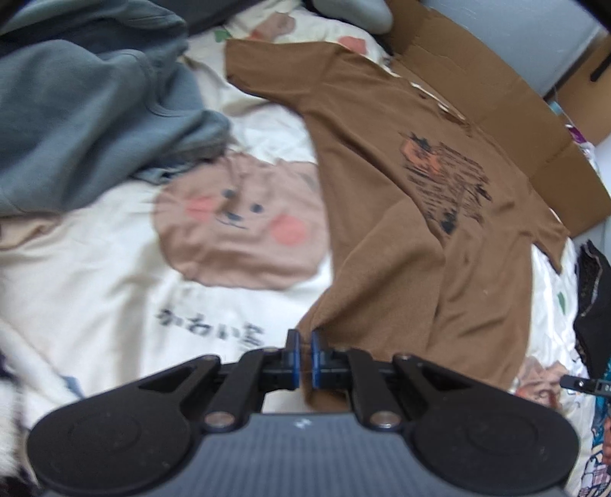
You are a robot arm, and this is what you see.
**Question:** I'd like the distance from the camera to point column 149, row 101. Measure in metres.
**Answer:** 0.266 metres

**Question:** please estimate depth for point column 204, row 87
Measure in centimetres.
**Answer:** 31.9 centimetres

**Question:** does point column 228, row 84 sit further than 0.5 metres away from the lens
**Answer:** No

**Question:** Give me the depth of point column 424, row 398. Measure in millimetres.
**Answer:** 65 millimetres

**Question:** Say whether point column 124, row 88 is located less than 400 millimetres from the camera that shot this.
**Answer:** Yes

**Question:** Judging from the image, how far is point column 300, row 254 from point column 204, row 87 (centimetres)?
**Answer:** 27.5 centimetres

